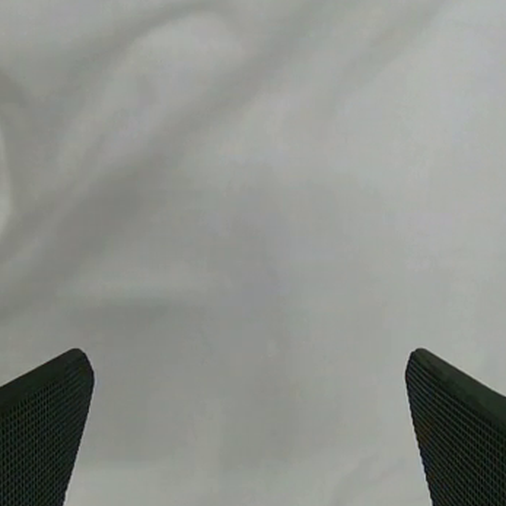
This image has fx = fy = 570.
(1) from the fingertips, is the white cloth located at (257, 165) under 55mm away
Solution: nope
